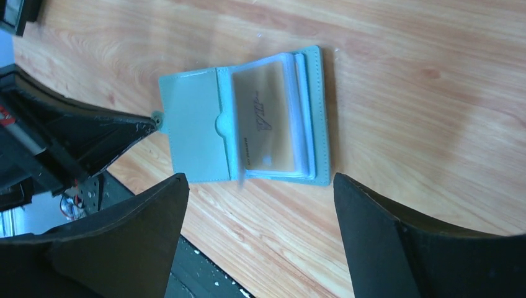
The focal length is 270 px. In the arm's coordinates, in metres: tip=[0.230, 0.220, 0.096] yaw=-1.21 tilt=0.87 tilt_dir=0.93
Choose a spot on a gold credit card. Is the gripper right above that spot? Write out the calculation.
Gold credit card: pixel (265, 139)
Where the gripper would land: (301, 156)
Gap right in the picture ≈ -0.035 m
Gap up in the picture ≈ 0.010 m
Picture right, in the arm's axes = (cos(yaw), sin(yaw)) = (cos(-1.21), sin(-1.21)) = (0.353, -0.936)
Picture up, in the arm's axes = (-sin(yaw), cos(yaw)) = (0.936, 0.353)
Move = gap right * picture right + gap up * picture up = -0.035 * (0.353, -0.936) + 0.010 * (0.936, 0.353) = (-0.003, 0.036) m
Goal = tip + move = (0.230, 0.220) + (-0.003, 0.036) = (0.227, 0.256) m
Length of the move = sqrt((-0.003)^2 + 0.036^2) = 0.036 m
Lined up (within 0.02 m)? 0.036 >= 0.02, so no
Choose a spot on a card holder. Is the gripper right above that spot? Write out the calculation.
Card holder: pixel (196, 91)
Where the gripper would land: (301, 156)
Gap right in the picture ≈ -0.102 m
Gap up in the picture ≈ 0.051 m
Picture right, in the arm's axes = (cos(yaw), sin(yaw)) = (cos(-1.21), sin(-1.21)) = (0.353, -0.936)
Picture up, in the arm's axes = (-sin(yaw), cos(yaw)) = (0.936, 0.353)
Move = gap right * picture right + gap up * picture up = -0.102 * (0.353, -0.936) + 0.051 * (0.936, 0.353) = (0.012, 0.113) m
Goal = tip + move = (0.230, 0.220) + (0.012, 0.113) = (0.242, 0.333) m
Length of the move = sqrt(0.012^2 + 0.113^2) = 0.114 m
Lined up (within 0.02 m)? 0.114 >= 0.02, so no
